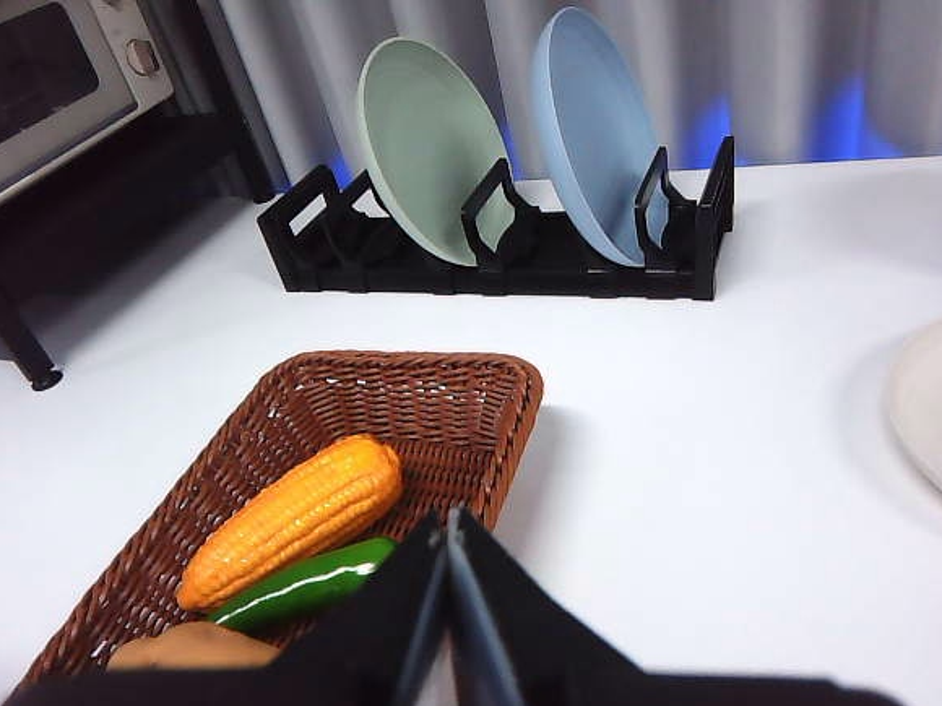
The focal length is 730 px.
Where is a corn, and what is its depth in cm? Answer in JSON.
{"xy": [317, 507], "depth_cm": 40.0}
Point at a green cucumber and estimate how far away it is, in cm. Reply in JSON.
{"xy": [311, 585], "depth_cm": 37.6}
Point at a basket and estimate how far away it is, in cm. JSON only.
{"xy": [455, 414], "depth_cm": 46.8}
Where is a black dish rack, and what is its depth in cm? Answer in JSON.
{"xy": [346, 250], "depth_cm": 71.4}
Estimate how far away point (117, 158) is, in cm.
82.5
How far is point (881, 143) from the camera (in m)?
0.685
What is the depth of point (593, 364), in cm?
54.0
